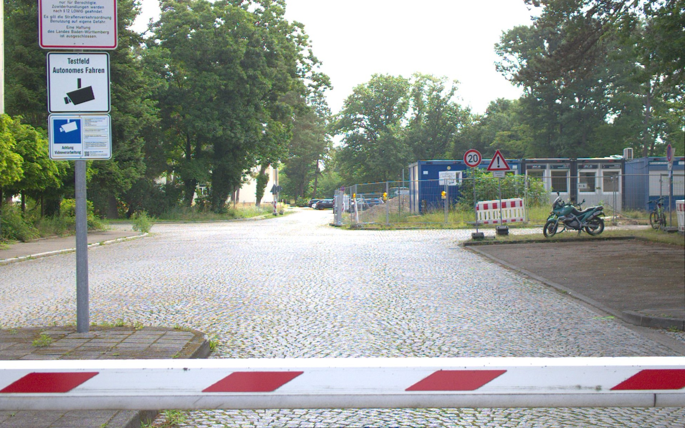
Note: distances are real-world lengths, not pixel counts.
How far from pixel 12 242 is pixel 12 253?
13.3 ft

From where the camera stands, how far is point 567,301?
19.1 meters

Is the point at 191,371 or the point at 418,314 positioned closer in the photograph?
the point at 191,371

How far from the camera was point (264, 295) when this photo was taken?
18.7 metres

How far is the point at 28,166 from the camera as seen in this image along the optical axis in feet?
121

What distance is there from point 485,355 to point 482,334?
196 cm

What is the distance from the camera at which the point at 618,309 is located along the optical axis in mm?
17760

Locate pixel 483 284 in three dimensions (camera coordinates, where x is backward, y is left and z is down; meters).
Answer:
(-22.18, -2.60, 1.35)

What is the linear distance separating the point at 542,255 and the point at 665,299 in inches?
505

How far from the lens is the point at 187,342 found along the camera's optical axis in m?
11.4

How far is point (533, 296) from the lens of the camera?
19.8 m

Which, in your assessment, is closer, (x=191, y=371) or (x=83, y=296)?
(x=191, y=371)

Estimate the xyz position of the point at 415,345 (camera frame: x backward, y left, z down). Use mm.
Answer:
(-13073, -806, 1447)

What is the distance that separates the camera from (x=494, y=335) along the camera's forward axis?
14.3 meters

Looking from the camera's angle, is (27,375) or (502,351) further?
(502,351)

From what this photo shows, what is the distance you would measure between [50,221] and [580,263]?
25166mm

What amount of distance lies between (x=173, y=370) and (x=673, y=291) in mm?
12608

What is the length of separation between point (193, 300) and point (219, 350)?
20.5 feet

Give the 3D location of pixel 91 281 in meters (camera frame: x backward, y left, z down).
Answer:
(-21.97, 4.46, 1.28)

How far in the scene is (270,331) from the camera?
45.8 feet

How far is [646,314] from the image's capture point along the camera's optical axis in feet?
53.2

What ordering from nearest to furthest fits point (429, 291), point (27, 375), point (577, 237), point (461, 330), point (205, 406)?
point (205, 406)
point (27, 375)
point (461, 330)
point (429, 291)
point (577, 237)

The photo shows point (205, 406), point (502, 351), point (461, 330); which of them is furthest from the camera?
point (461, 330)
